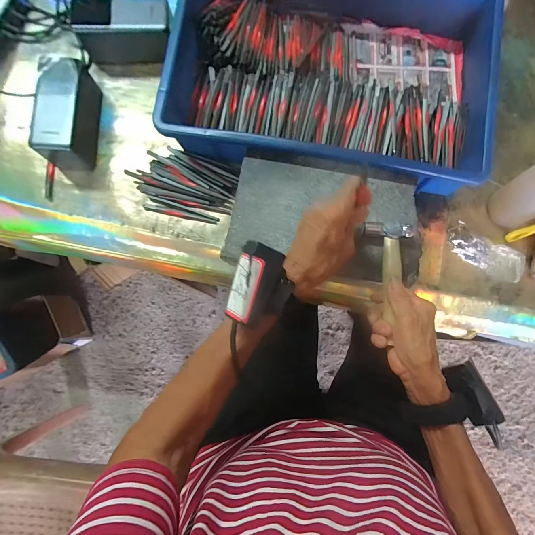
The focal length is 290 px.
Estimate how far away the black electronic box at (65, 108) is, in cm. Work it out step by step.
Endpoints: (71, 57), (61, 170)
Real size: about 15.0 cm
Size in pixels = sqrt((71 - 61)^2 + (170 - 57)^2) = 113 px
Depth = focal length * real size / size in pixels = 290 * 15.0 / 113 = 38.5 cm
